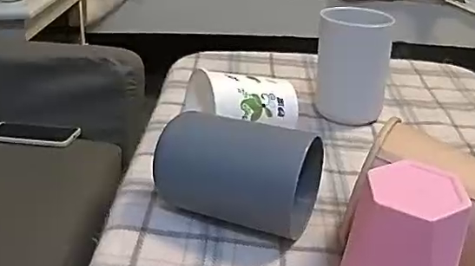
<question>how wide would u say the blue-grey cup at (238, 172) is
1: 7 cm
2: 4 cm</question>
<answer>1</answer>
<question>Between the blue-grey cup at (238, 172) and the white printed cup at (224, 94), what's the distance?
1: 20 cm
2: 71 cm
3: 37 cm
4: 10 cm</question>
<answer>4</answer>
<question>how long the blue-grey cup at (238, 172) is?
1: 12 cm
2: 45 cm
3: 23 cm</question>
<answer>1</answer>
